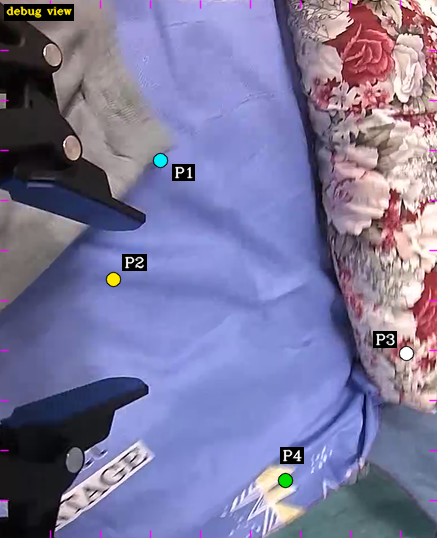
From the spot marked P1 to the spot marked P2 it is 100 mm.
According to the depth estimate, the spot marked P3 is 341 mm from the camera.
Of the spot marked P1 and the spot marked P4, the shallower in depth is the spot marked P1.
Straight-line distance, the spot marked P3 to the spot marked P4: 219 mm.
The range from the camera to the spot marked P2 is 250 mm.
